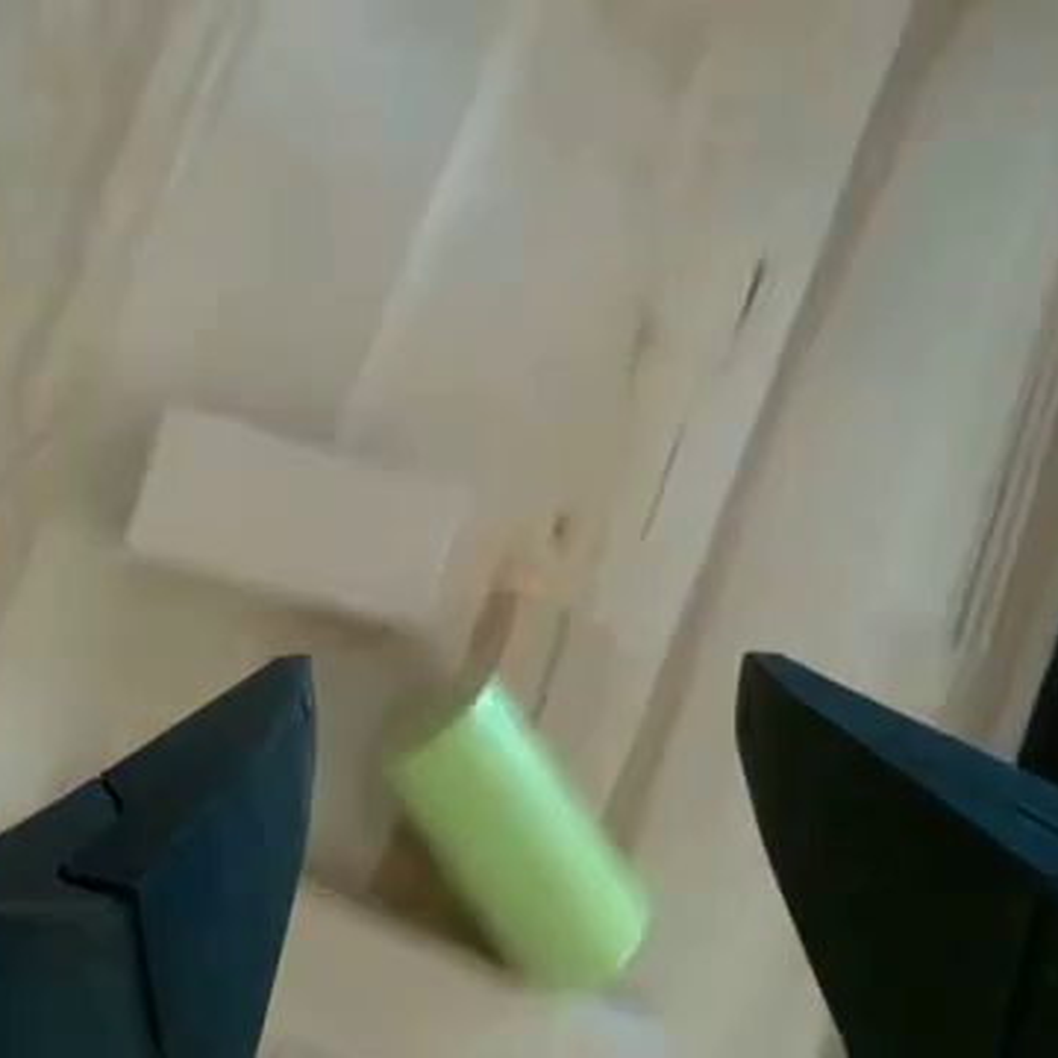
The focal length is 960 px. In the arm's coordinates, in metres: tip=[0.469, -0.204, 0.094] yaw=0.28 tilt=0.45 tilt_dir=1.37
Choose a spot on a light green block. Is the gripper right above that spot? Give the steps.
Light green block: at (509, 833)
Where the gripper would land: (397, 633)
Offset right in the image ≈ 0.017 m
Offset up in the image ≈ -0.037 m
Image right, in the arm's axes = (cos(yaw), sin(yaw)) = (cos(0.28), sin(0.28)) = (0.961, 0.276)
Image up, in the arm's axes = (-sin(yaw), cos(yaw)) = (-0.276, 0.961)
Move = offset right · image right + offset up · image up = 0.017 · (0.961, 0.276) + (-0.037) · (-0.276, 0.961) = (0.027, -0.031) m
New position = tip + move = (0.469, -0.204) + (0.027, -0.031) = (0.496, -0.235) m
Distance to move = √(0.027² + (-0.031)²) = 0.041 m
Lined up (within 0.02 m)? 0.041 ≥ 0.02, so no
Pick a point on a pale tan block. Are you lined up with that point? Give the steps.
Pale tan block: at (268, 515)
Where the gripper would land: (397, 633)
Offset right in the image ≈ -0.028 m
Offset up in the image ≈ 0.024 m
Image right, in the arm's axes = (cos(yaw), sin(yaw)) = (cos(0.28), sin(0.28)) = (0.961, 0.276)
Image up, in the arm's axes = (-sin(yaw), cos(yaw)) = (-0.276, 0.961)
Move = offset right · image right + offset up · image up = -0.028 · (0.961, 0.276) + 0.024 · (-0.276, 0.961) = (-0.034, 0.015) m
New position = tip + move = (0.469, -0.204) + (-0.034, 0.015) = (0.435, -0.189) m
Distance to move = √((-0.034)² + 0.015²) = 0.037 m
Lined up (within 0.02 m)? 0.037 ≥ 0.02, so no
